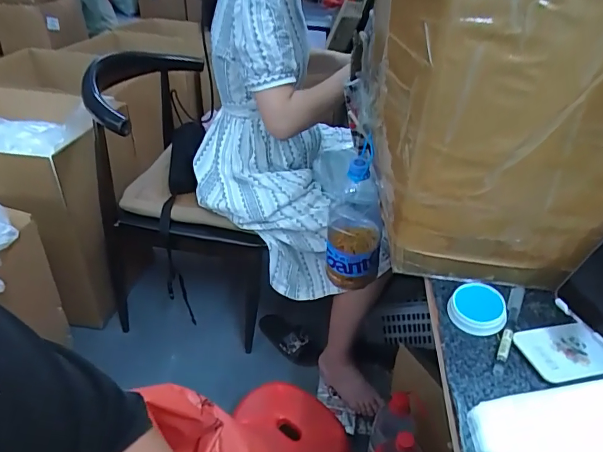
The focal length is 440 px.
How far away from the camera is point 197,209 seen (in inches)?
42.98

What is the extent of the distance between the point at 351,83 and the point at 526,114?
0.266 meters

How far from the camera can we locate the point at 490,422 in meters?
0.392

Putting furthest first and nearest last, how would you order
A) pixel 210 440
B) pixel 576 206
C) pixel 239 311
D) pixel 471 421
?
pixel 239 311, pixel 210 440, pixel 576 206, pixel 471 421

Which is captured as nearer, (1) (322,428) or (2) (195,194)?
(1) (322,428)

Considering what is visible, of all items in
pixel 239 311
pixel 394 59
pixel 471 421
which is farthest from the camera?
pixel 239 311

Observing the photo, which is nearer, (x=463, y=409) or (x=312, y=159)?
(x=463, y=409)

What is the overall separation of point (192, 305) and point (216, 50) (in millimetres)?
661

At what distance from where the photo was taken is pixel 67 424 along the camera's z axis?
28.8 centimetres

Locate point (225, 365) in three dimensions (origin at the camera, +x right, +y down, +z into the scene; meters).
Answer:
(-0.216, 0.399, 1.271)

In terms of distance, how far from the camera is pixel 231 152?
1.064 meters

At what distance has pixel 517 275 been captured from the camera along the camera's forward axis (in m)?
0.529

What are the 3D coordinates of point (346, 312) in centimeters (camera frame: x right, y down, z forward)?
(10.8, 20.7, 105.4)

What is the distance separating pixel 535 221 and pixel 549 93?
0.137m

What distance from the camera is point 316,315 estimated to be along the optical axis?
1.334 m

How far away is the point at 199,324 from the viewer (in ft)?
4.078

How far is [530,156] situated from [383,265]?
1.819ft

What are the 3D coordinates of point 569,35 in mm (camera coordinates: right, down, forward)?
(249, -177, 403)

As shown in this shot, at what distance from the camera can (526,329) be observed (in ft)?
1.582

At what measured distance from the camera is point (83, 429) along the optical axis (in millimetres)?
301

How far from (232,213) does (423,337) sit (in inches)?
24.72

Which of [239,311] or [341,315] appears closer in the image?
[341,315]

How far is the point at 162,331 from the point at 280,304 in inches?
13.65
